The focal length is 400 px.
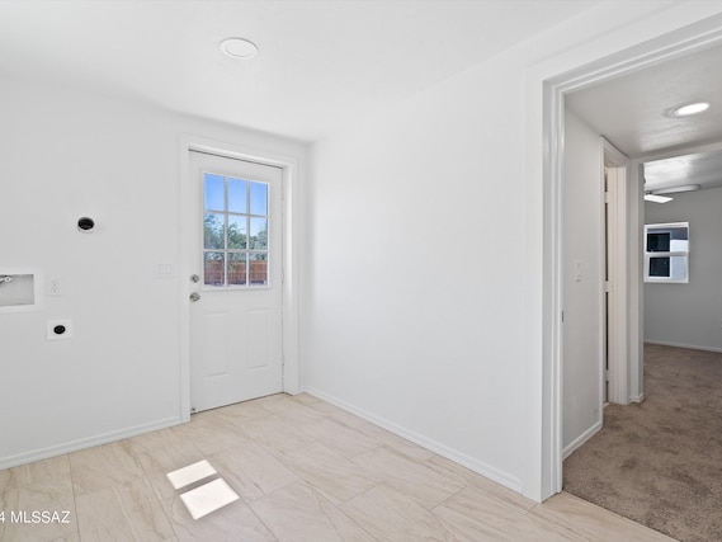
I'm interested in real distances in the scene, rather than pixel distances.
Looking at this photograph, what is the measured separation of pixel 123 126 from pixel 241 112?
804 millimetres

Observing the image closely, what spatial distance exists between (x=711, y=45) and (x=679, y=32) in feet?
0.49

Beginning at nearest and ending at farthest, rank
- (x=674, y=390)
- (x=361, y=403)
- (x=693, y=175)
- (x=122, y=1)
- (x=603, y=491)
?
1. (x=122, y=1)
2. (x=603, y=491)
3. (x=361, y=403)
4. (x=674, y=390)
5. (x=693, y=175)

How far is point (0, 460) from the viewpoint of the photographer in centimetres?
241

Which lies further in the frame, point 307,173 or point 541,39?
point 307,173

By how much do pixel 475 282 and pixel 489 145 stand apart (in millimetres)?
784

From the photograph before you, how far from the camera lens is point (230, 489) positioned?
217 cm

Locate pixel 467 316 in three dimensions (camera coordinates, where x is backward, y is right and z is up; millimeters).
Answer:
(-2417, 641, -274)

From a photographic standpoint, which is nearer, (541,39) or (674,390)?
(541,39)

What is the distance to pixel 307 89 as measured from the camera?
8.61ft

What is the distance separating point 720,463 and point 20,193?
180 inches

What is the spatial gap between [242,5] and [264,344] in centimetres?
266

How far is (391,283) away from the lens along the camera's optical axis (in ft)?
9.68

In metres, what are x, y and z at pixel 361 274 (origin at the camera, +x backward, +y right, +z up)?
(-3.23, 0.00, -0.03)

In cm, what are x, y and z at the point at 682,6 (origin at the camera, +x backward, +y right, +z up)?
(-155, 124, 102)

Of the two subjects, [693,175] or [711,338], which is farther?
[711,338]

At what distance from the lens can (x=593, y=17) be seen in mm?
1805

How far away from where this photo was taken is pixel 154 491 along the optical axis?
85.3 inches

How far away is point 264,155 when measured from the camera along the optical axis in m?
3.50

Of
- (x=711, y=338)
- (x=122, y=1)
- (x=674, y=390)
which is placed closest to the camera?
(x=122, y=1)

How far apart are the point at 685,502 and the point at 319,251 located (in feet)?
9.61

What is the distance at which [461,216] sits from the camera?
7.98ft

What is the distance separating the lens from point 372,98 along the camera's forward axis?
2765mm
